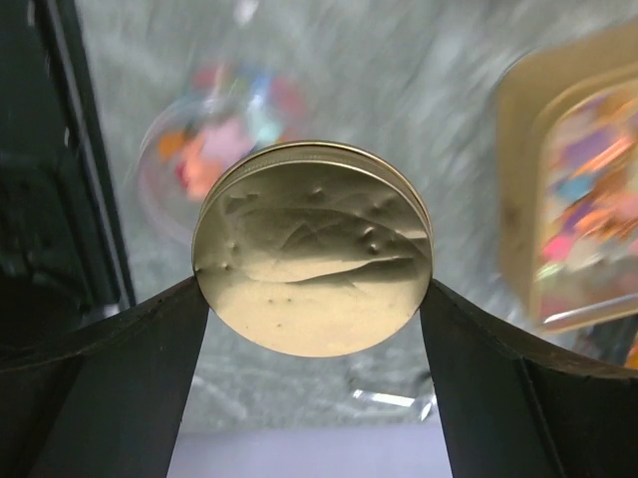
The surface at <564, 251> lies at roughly 11.5 inches from the camera.
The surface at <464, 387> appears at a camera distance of 4.0 inches.
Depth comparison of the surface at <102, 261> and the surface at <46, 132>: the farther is the surface at <102, 261>.
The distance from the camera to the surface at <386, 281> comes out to 5.3 inches.
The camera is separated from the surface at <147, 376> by 3.9 inches.
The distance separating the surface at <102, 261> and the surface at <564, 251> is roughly 13.0 inches.
